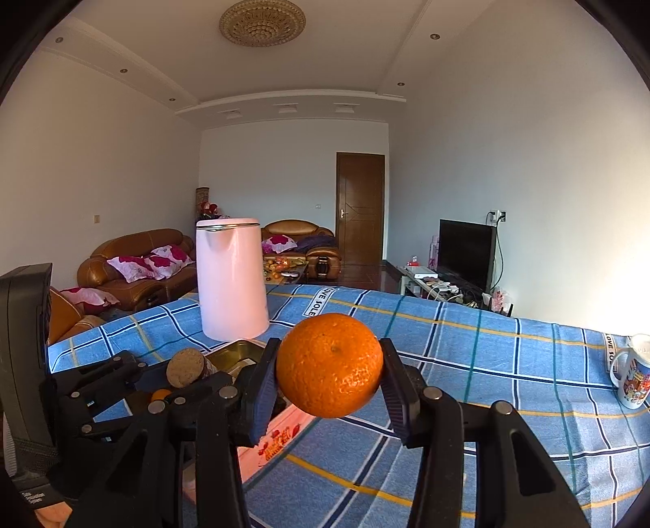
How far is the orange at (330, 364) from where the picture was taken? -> Somewhere near 0.3 ft.
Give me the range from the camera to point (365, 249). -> I'd say 14.8 ft.
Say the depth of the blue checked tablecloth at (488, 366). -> 1.0 ft or so.
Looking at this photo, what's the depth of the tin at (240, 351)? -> Looks like 1.1 ft.
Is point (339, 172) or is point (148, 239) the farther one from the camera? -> I'd go with point (339, 172).
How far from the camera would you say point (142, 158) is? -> Estimated at 7.9 ft.
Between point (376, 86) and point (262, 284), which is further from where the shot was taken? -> The more distant is point (376, 86).
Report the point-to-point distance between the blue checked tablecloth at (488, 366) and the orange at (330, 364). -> It comes to 1.1 ft.
